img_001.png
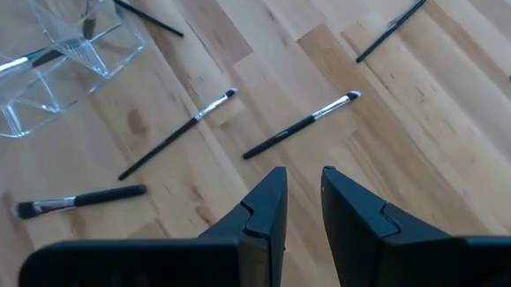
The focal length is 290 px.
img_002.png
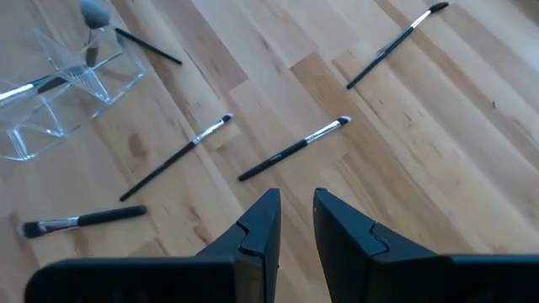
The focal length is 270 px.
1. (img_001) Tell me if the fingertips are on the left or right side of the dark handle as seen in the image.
right
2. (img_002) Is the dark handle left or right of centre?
left
